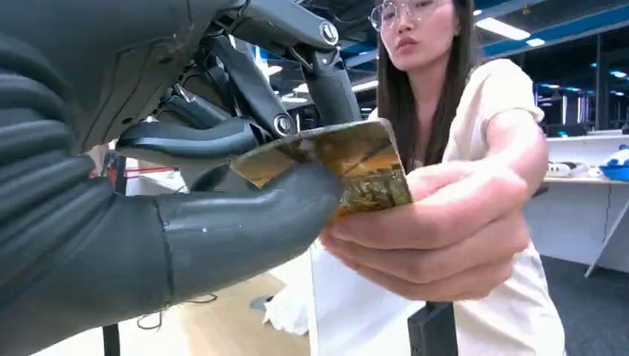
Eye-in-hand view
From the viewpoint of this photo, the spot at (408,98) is 59cm away.
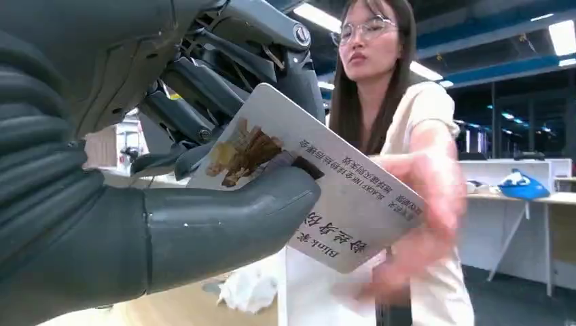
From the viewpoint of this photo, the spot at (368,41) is 54cm away.
